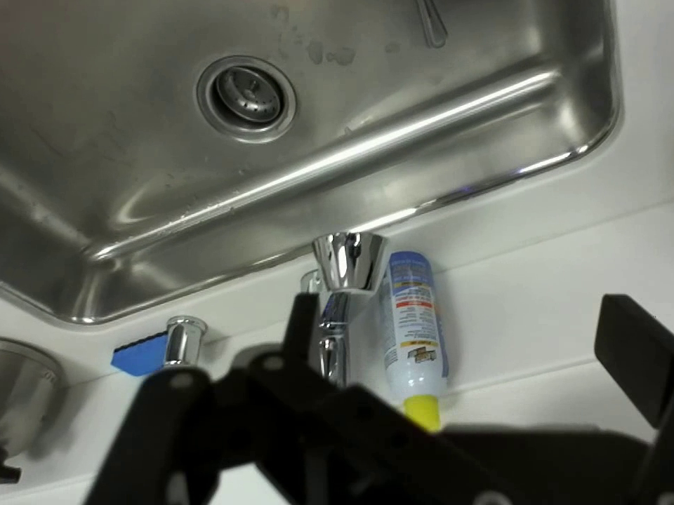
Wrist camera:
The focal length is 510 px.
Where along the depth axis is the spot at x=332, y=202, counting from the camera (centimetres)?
62
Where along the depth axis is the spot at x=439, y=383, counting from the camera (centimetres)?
52
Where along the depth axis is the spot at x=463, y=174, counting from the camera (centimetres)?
55
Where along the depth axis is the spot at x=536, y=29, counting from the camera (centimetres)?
54
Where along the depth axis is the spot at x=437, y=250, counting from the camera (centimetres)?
61
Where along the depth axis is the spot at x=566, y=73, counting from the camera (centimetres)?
53
